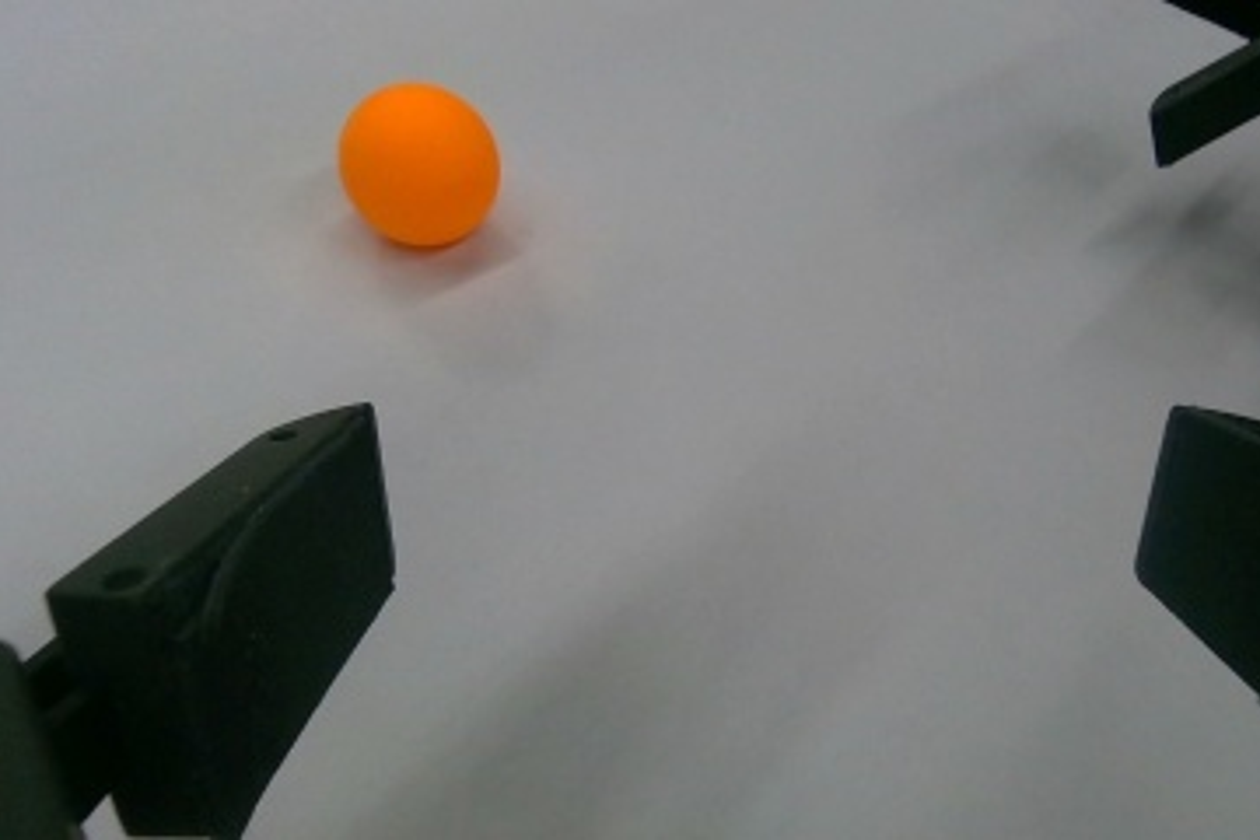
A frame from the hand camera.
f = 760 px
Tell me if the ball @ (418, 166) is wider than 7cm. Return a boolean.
False
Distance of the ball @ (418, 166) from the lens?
Approximately 18.5cm
